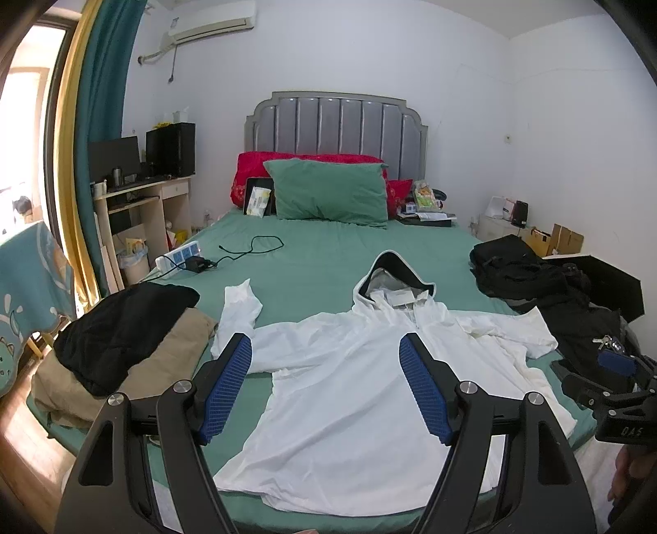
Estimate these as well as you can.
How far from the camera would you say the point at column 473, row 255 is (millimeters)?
806 millimeters
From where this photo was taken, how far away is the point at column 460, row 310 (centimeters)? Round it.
58 centimeters
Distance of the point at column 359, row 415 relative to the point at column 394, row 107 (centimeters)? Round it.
196 centimeters
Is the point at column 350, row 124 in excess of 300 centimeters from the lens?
no
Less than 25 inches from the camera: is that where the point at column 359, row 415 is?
yes
